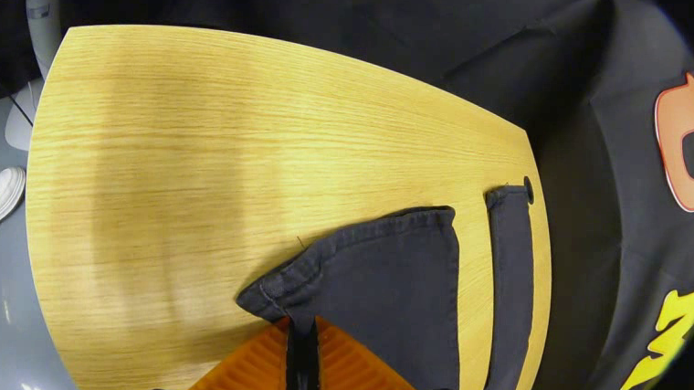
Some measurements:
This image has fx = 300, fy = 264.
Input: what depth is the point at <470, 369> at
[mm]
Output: 266mm
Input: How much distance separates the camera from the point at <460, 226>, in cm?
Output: 28.1cm
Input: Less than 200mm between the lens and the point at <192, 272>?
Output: Yes
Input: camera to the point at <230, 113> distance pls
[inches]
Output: 5.9in
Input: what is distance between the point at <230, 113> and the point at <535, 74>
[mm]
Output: 766mm
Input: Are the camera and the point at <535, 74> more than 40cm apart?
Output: Yes
